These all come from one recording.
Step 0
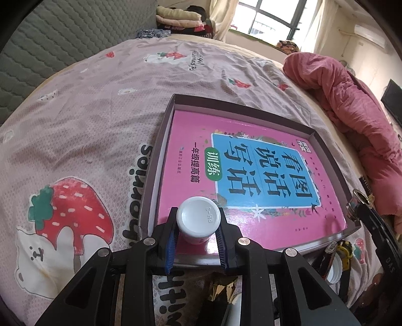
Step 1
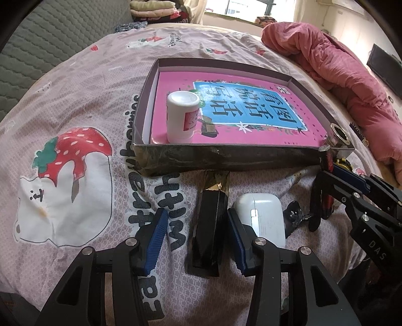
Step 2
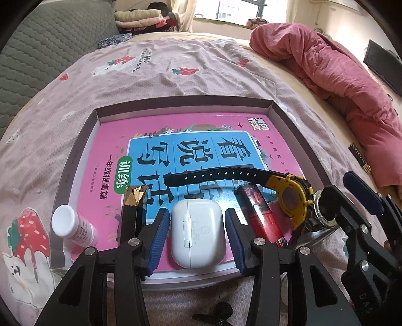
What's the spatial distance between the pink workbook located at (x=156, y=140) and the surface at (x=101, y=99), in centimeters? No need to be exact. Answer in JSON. {"result_cm": 20}
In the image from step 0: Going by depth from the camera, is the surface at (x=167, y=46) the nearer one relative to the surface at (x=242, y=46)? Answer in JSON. {"result": true}
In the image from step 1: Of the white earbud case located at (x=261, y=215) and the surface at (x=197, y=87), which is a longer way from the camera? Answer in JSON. {"result": "surface at (x=197, y=87)"}
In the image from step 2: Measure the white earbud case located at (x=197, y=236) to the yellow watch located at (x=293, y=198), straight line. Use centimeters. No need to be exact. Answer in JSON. {"result_cm": 10}
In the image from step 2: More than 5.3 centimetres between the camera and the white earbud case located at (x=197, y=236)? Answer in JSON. {"result": true}
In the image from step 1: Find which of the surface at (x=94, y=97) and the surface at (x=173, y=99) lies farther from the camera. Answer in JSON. {"result": "surface at (x=94, y=97)"}
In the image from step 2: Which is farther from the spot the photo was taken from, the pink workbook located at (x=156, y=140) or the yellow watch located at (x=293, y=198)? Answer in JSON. {"result": "pink workbook"}
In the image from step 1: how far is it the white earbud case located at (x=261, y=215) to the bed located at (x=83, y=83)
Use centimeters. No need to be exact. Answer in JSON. {"result_cm": 36}
